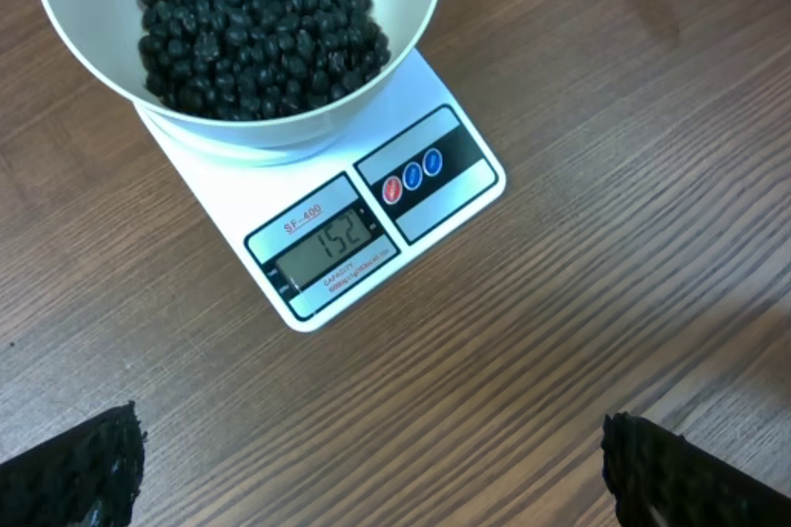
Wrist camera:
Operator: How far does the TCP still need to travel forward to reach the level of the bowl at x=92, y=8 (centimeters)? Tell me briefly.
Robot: 17.4 cm or so.
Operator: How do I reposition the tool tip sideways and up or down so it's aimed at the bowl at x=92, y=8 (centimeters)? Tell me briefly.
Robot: 12.9 cm left and 7.7 cm up, roughly.
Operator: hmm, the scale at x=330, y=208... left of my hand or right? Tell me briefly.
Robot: Left!
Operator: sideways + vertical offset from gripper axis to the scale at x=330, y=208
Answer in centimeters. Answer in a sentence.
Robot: Shift 3.0 cm left and 2.2 cm down.
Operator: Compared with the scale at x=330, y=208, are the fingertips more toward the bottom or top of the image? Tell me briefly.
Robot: The fingertips are closer to the bottom edge than the scale at x=330, y=208.
